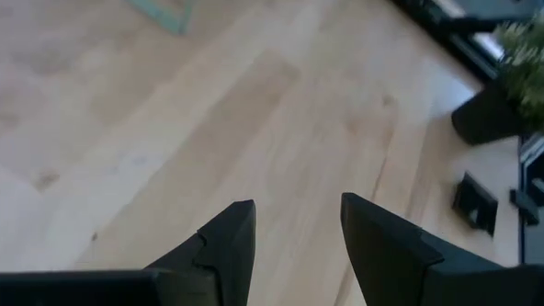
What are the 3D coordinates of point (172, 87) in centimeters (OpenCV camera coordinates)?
(-9.0, -5.9, 26.8)

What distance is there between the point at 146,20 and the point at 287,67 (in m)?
0.152

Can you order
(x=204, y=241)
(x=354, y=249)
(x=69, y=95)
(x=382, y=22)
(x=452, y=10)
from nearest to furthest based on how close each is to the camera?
(x=204, y=241) < (x=354, y=249) < (x=69, y=95) < (x=382, y=22) < (x=452, y=10)

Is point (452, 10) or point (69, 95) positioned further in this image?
point (452, 10)

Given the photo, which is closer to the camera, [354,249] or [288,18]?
[354,249]

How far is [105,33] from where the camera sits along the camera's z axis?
0.259m

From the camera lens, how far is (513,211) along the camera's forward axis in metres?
0.424

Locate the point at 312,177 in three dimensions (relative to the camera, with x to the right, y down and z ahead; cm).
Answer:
(4.0, 2.5, 29.6)

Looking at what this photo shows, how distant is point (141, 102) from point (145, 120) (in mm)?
17

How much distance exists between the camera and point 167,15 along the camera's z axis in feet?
0.966

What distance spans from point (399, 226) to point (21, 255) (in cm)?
21.8

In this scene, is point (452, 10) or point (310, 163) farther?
point (452, 10)

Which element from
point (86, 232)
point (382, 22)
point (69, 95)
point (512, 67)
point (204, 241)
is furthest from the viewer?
point (382, 22)

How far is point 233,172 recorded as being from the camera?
10.31 inches

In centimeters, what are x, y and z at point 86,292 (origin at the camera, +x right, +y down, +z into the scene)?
(-2.3, 1.7, 3.6)

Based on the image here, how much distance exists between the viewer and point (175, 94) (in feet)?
0.873

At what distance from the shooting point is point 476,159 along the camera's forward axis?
43.4 centimetres

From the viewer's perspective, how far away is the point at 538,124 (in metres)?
0.340

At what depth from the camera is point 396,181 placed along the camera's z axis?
13.59 inches

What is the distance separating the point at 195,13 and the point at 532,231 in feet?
1.751

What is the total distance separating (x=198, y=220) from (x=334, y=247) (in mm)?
127

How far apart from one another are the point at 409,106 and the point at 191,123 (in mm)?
305

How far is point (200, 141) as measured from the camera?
260 millimetres
